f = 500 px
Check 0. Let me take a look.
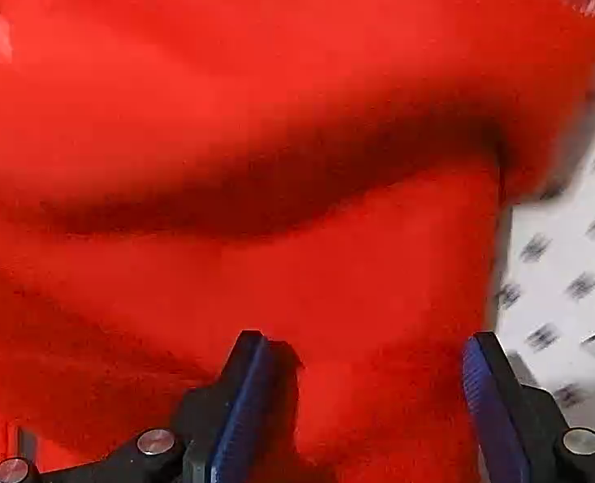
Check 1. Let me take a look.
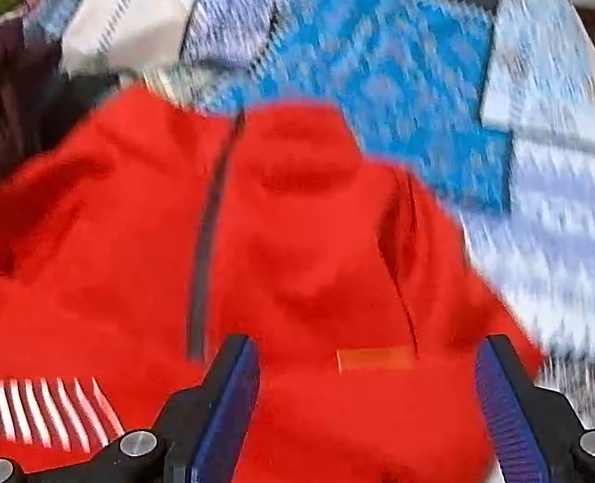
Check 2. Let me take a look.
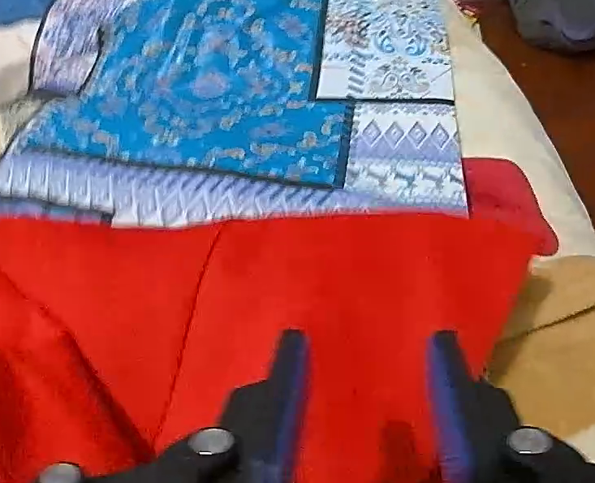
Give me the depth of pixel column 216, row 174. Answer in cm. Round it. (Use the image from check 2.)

Close to 33 centimetres.

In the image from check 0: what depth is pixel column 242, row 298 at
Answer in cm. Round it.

The depth is 13 centimetres.

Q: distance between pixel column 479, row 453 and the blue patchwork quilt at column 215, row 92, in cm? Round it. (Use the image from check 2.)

Looks like 39 centimetres.

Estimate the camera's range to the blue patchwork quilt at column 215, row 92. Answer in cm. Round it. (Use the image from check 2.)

About 42 centimetres from the camera.

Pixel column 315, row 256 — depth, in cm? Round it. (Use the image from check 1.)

29 centimetres.

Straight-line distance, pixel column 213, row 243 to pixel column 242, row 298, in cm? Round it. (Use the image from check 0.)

Straight line: 2 centimetres.

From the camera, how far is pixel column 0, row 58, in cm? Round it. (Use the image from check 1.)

Roughly 33 centimetres.

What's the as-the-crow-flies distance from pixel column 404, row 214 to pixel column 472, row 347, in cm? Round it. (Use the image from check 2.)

Best guess: 7 centimetres.

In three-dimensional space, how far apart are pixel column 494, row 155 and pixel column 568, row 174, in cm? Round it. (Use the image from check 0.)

Best guess: 3 centimetres.

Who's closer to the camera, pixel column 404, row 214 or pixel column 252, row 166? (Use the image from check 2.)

The nearer one is pixel column 404, row 214.

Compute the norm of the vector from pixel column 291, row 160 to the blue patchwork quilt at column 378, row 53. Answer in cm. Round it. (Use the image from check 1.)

It's about 20 centimetres.

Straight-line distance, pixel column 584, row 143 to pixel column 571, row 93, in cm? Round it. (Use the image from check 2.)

approx 17 centimetres

